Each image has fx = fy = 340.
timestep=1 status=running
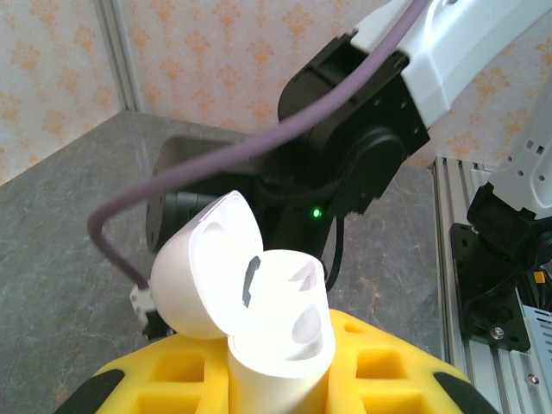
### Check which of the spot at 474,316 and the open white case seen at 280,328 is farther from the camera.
spot at 474,316

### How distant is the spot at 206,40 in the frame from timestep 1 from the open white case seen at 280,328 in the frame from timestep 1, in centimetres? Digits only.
74.5

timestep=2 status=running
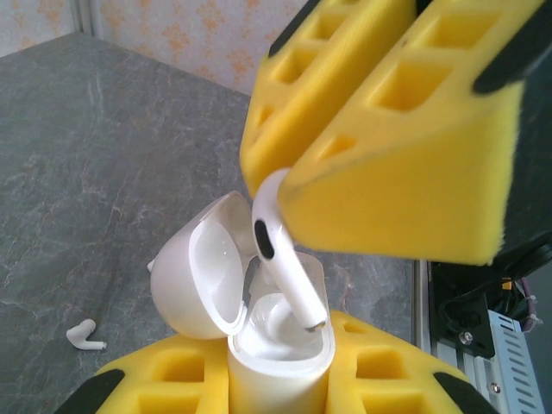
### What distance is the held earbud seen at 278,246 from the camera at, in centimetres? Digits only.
6.4

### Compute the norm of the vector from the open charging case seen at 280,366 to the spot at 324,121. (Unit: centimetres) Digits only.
5.3

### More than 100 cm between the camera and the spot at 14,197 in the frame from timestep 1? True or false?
false

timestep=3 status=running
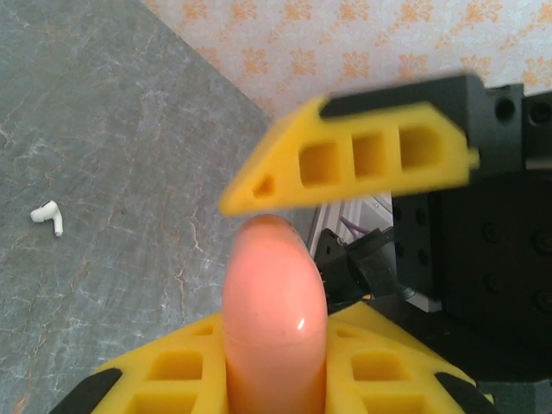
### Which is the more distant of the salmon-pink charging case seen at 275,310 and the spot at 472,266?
spot at 472,266

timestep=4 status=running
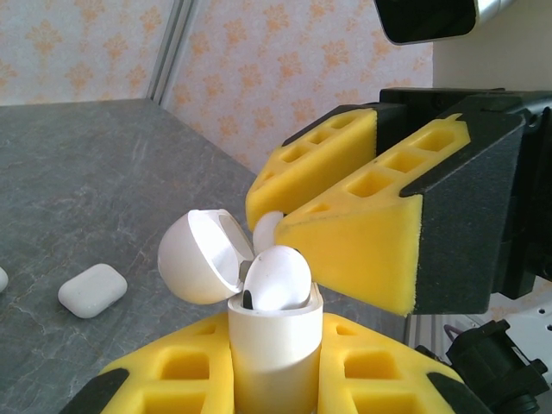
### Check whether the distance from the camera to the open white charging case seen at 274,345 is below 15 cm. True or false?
true

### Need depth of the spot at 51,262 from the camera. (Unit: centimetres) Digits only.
35.4

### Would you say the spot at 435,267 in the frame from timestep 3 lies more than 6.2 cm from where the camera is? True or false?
true

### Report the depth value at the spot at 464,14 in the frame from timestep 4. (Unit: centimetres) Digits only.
10.9

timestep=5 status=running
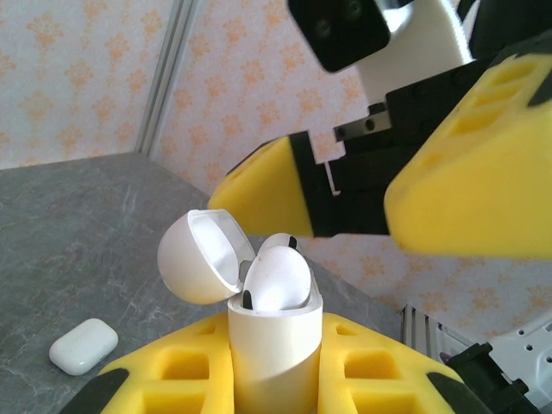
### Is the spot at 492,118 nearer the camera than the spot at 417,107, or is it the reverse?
spot at 492,118

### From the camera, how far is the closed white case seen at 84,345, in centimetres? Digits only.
33.6

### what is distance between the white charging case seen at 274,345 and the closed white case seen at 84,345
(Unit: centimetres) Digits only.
34.7

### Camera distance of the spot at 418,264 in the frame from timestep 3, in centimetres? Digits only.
13.2

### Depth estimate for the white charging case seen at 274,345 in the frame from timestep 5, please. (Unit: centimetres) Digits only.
6.6

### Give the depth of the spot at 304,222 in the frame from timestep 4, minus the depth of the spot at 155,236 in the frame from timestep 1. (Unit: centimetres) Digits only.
-10.4

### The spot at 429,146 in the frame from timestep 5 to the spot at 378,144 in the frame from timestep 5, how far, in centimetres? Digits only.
10.2

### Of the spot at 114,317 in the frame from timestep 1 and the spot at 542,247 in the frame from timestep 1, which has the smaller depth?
spot at 542,247 in the frame from timestep 1

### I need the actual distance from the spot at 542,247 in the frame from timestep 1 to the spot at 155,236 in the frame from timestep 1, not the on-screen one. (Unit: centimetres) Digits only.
36.7

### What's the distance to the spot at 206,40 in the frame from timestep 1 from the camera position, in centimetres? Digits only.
70.0

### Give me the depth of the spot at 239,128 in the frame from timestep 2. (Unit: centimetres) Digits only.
56.3

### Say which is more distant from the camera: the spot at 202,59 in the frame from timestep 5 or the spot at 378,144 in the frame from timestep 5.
spot at 202,59 in the frame from timestep 5

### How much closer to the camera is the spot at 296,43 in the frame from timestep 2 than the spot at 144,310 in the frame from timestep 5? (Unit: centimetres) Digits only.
34.6

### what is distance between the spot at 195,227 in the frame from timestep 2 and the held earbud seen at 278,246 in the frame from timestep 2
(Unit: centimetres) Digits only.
1.6

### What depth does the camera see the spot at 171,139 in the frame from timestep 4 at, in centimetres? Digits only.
68.1

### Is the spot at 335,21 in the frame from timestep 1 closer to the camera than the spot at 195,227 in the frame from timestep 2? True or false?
false

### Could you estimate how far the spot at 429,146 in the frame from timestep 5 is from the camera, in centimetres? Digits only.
8.0

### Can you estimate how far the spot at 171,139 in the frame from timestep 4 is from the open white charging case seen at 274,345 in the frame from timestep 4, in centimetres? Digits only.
66.8

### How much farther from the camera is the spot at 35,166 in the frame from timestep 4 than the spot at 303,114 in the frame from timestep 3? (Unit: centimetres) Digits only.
36.6

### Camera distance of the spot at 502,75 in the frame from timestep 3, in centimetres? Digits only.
54.8

